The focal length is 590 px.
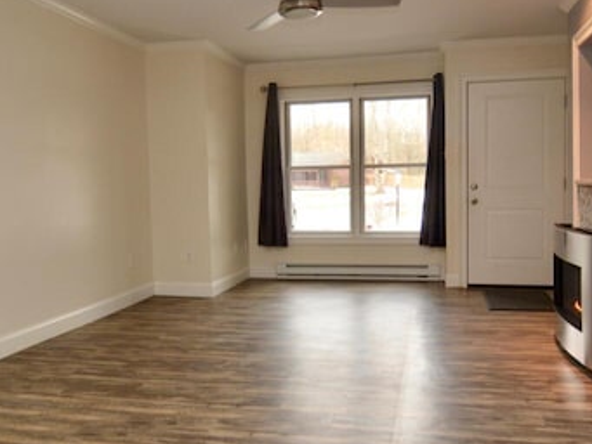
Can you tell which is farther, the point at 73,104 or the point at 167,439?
the point at 73,104

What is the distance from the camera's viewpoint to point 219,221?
611cm

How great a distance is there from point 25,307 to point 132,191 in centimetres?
176

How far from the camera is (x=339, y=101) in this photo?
6.76m

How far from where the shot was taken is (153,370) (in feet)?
11.6

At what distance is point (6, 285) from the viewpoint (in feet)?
12.7

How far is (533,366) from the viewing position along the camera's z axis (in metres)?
3.45

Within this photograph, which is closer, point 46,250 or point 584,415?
point 584,415

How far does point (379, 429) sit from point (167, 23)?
3.85 m

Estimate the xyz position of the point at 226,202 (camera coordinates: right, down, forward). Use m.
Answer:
(-0.75, -0.22, 6.34)

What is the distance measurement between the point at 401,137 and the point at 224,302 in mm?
2765

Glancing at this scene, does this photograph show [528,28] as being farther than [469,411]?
Yes

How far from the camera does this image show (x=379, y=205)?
6.77 meters

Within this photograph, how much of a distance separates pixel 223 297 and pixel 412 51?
329 cm

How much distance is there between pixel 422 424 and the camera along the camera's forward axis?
266cm

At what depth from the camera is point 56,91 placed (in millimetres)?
4402

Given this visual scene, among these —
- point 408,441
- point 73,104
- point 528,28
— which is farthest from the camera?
point 528,28

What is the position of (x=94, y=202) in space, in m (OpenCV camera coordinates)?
(-1.68, -0.17, 4.90)

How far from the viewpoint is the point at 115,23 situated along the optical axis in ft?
16.4

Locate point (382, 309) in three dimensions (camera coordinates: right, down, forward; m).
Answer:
(0.75, 0.76, 5.10)

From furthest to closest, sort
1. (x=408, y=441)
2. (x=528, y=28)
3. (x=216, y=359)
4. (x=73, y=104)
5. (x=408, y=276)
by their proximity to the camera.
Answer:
(x=408, y=276), (x=528, y=28), (x=73, y=104), (x=216, y=359), (x=408, y=441)

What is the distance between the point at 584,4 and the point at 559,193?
7.48 feet

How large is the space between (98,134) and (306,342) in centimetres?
251
